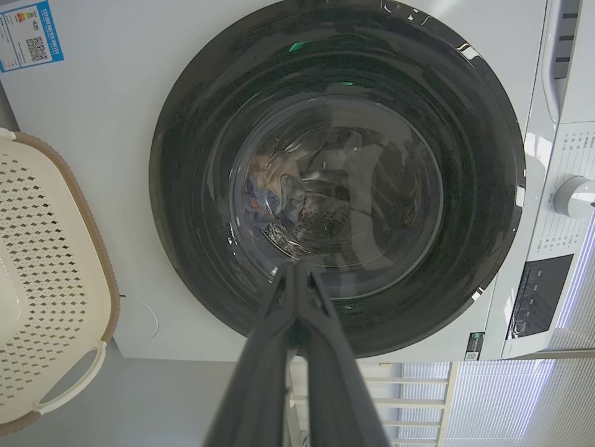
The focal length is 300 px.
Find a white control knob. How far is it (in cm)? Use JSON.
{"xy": [577, 197], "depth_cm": 35.1}
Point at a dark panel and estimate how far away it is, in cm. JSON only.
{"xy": [538, 294], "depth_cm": 42.3}
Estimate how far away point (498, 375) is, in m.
1.45
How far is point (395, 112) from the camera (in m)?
0.35
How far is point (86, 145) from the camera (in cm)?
40.0
